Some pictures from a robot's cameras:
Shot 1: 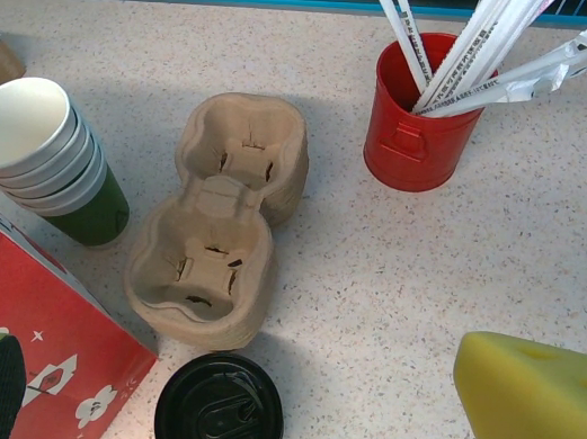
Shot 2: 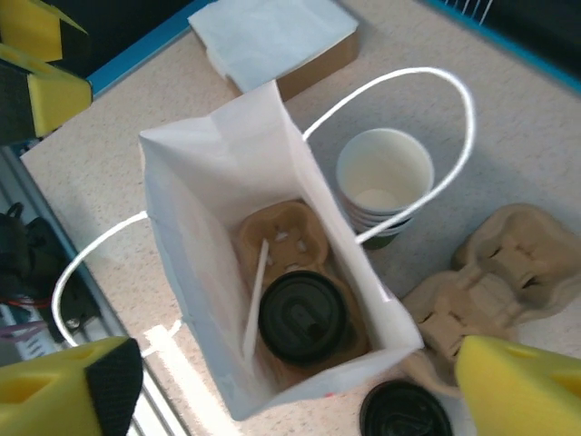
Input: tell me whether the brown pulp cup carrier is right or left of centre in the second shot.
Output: Right
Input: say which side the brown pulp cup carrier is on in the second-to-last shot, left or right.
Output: Left
